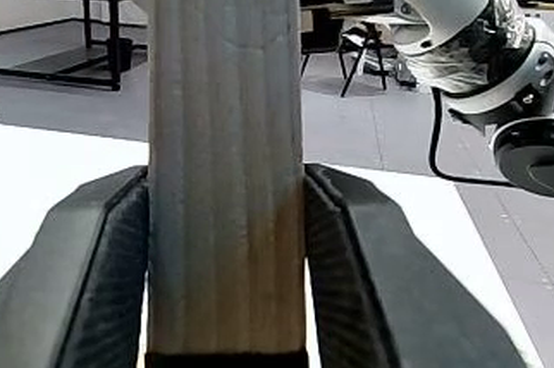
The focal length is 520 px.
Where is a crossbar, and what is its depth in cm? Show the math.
Location: (227, 42)
Edge pixels: (150, 79), (300, 79)
Size in pixels = 300 − 150 = 150 px
Physical size ≈ 2.7 cm
Depth = focal length × physical size / size in pixels = 520 × 2.7 / 150 = 9.4 cm
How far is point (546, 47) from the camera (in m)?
0.281
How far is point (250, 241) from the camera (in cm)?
9.0
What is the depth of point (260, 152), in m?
0.092
